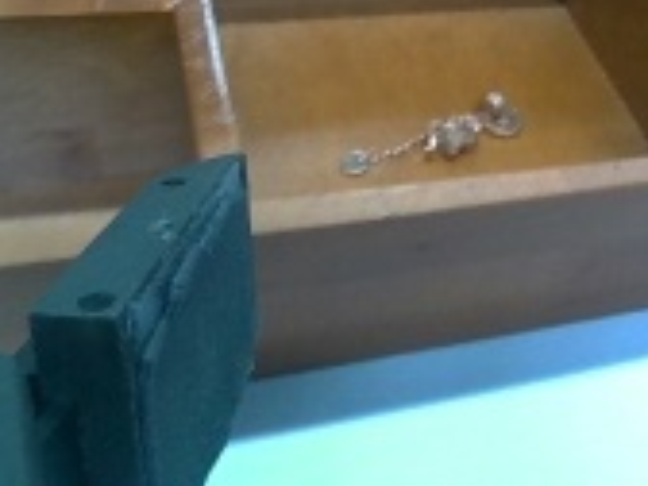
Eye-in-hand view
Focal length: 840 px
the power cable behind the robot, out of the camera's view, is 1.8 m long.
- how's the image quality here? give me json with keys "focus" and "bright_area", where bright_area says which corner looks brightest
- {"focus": "soft and a bit blurry", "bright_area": "bottom right"}
- What distance separates the spot at pixel (x=32, y=291) from the camera? A rough figure will do. Tell me briefly.
- The depth is 14 centimeters.
- Guess how far the point at (x=445, y=248) is from the lens. A rough figure will do. Tell me briefly.
- Looks like 16 centimeters.
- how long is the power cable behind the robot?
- the power cable is 1.8 m long.
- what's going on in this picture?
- a dark teal gripper finger is next to an open wooden container with compartments, one of which holds a small shiny chain-like piece that looks like jewelry.
- How far away from the viewer does the spot at pixel (x=607, y=310) sit? A rough figure will do. Tell me briefly.
- I'd estimate 19 centimeters.
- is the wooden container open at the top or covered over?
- it's open at the top, so you can see inside.
